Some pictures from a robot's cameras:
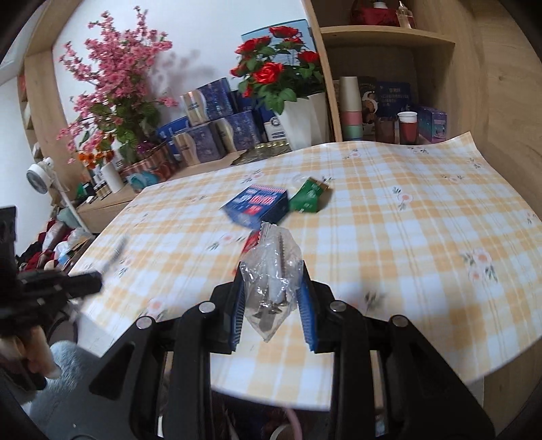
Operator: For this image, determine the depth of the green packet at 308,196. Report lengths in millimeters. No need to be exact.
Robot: It's 346mm away.
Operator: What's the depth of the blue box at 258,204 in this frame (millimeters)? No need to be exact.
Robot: It's about 343mm away.
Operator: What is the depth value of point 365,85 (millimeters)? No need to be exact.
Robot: Roughly 574mm.
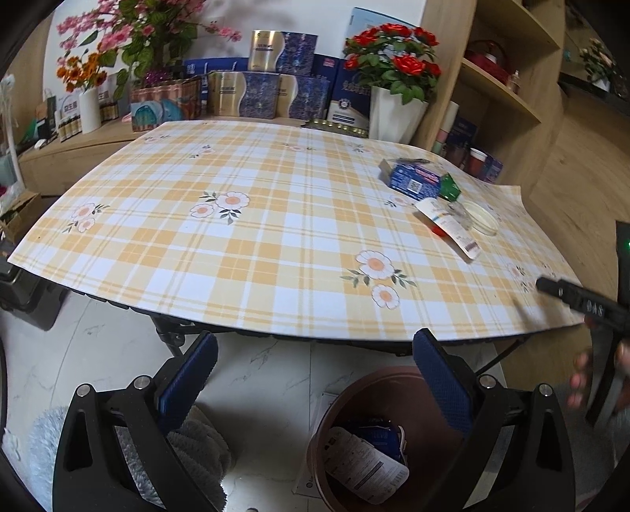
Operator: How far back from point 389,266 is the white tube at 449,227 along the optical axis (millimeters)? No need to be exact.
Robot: The white tube at 449,227 is 51mm farther back.
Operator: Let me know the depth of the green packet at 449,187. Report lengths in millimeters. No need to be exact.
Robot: Its depth is about 398mm.
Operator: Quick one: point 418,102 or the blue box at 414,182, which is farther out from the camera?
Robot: The more distant is point 418,102.
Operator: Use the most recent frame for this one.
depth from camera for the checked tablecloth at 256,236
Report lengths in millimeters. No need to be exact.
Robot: 228mm from the camera.
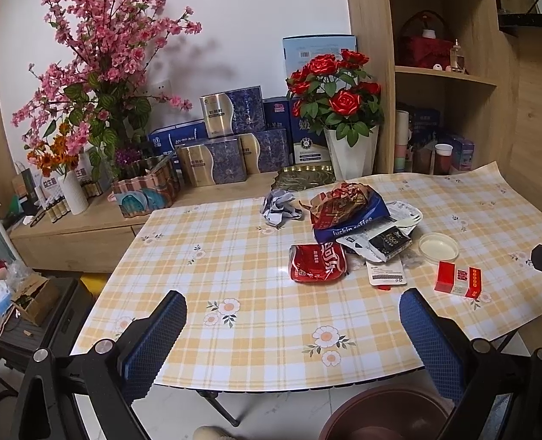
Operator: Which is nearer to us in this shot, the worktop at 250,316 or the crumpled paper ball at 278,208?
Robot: The worktop is nearer.
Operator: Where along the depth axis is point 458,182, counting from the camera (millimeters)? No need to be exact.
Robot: Point 458,182 sits about 696mm away.
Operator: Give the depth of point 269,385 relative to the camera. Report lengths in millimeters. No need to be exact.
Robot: Its depth is about 305mm.
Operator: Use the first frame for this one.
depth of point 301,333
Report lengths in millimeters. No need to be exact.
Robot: Roughly 193mm from the viewpoint.
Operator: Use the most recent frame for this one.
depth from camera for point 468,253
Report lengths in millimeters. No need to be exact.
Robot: About 437mm.
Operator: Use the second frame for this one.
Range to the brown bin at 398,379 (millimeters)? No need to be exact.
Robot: That's 321mm.
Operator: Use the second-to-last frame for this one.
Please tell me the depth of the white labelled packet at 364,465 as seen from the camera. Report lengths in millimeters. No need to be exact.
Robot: Approximately 282mm.
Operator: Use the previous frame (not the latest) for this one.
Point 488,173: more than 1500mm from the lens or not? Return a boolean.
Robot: False
